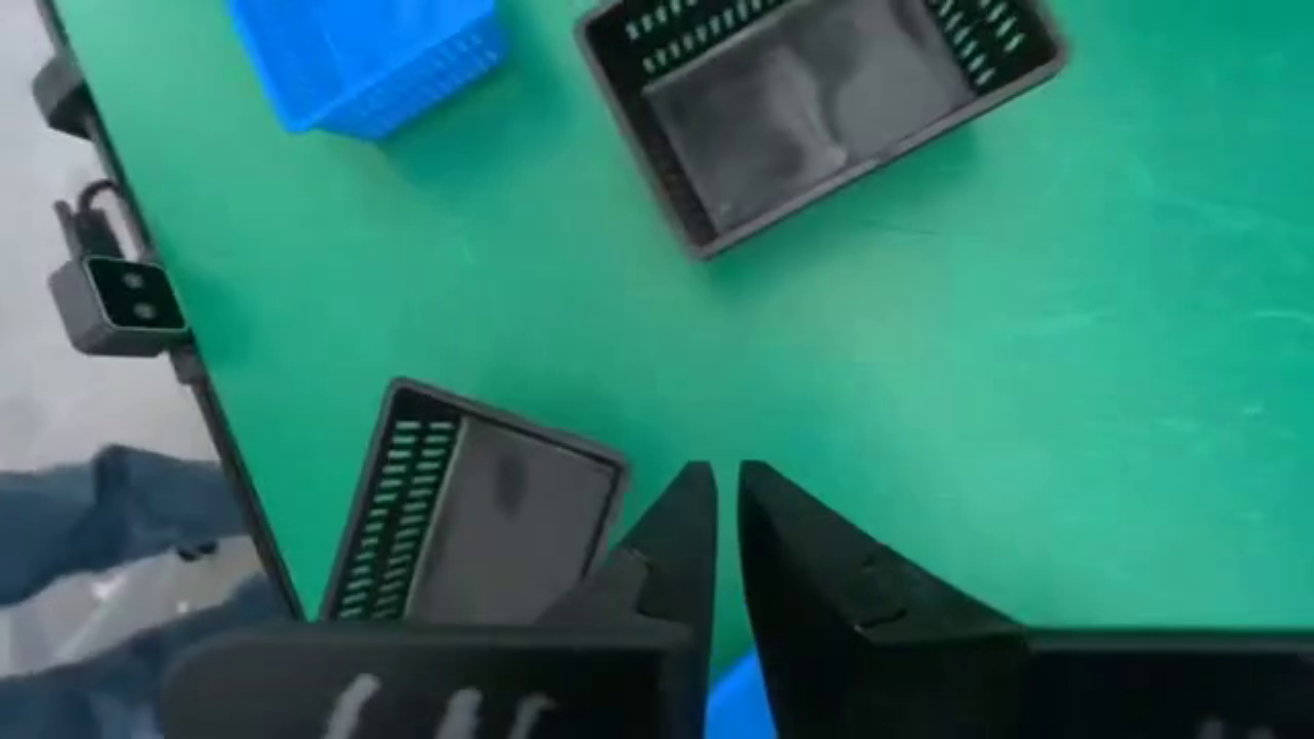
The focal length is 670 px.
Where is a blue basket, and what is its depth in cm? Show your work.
Location: (380, 72)
Opposite edges: (257, 69), (487, 69)
Size in the image = 487 − 257 = 230 px
Physical size ≈ 10.2 cm
Distance = focal length × physical size ÷ size in the image = 670 × 10.2 ÷ 230 = 29.7 cm
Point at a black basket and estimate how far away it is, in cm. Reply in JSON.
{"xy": [777, 93], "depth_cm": 31.2}
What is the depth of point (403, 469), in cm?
30.7
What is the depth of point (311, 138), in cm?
36.3
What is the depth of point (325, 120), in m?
0.30
